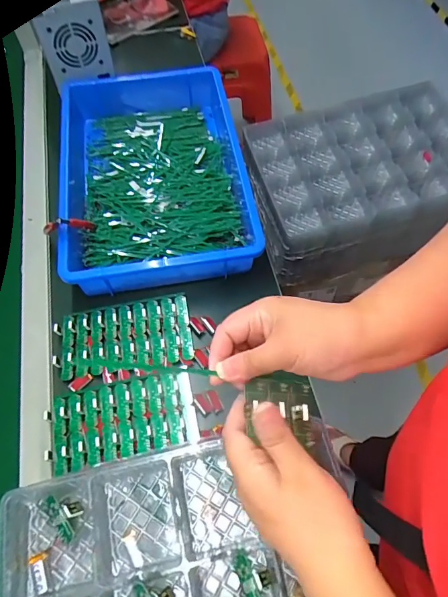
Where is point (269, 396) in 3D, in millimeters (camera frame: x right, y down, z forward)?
(35, 75, 311)

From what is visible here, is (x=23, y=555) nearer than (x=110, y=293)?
Yes

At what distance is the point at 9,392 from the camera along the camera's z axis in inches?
22.68

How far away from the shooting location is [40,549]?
376mm

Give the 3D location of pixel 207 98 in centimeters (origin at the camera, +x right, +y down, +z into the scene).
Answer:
(-3.2, -39.2, 80.1)

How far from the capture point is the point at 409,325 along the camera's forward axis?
0.281 meters

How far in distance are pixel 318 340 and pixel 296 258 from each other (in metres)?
0.548

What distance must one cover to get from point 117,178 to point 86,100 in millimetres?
192

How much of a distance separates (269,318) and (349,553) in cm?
15.3

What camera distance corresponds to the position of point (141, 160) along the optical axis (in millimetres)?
737

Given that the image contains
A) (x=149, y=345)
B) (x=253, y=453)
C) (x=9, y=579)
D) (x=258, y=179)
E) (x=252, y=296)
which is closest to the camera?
(x=253, y=453)

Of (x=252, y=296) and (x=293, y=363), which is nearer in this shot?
(x=293, y=363)

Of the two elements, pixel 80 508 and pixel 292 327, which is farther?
pixel 80 508

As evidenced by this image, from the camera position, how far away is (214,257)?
22.46 inches

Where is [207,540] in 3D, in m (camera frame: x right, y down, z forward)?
(-0.015, 0.227, 0.383)

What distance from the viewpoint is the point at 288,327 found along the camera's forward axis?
298 mm

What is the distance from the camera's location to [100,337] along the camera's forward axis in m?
0.581

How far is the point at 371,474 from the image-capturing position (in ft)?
3.650

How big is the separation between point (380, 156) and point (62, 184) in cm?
64.0

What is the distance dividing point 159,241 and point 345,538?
0.480 m

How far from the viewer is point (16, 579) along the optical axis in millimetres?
357

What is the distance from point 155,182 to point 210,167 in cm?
10.8

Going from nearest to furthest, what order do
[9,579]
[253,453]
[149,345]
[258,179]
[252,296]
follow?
1. [253,453]
2. [9,579]
3. [149,345]
4. [252,296]
5. [258,179]
